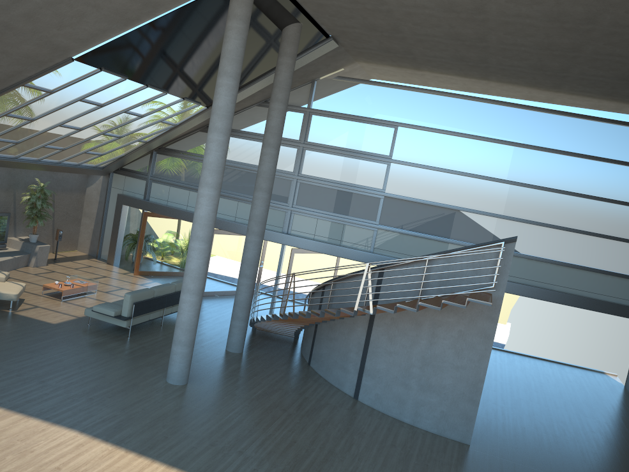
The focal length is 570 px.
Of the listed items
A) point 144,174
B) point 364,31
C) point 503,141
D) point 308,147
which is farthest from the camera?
point 144,174

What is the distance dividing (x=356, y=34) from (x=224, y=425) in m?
8.33

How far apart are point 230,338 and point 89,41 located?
635 cm

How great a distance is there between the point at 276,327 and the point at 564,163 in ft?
27.2

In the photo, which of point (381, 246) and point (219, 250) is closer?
point (381, 246)

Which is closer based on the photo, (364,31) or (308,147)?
(364,31)

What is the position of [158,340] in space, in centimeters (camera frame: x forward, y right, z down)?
(1192, -328, 219)

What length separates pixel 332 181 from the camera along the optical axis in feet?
50.4

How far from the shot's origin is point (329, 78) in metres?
15.3

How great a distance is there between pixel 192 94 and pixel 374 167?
5017 millimetres

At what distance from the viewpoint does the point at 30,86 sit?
419 inches

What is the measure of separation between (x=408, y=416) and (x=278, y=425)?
246cm

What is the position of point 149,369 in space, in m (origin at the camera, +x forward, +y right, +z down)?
(10.27, -3.00, 2.42)

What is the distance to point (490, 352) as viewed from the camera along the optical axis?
9.49m

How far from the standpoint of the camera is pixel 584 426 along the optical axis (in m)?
11.6

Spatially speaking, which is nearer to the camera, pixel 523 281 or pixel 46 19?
pixel 46 19

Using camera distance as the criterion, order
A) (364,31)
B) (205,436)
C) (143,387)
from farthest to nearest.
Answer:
(364,31) → (143,387) → (205,436)

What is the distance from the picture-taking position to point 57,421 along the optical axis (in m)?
7.86

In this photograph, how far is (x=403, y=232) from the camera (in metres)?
15.0

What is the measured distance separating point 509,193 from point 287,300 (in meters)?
7.18

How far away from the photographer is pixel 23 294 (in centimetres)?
1325

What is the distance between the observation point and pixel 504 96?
51.3ft

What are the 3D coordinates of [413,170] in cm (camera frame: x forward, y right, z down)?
(1485, 260, -173)
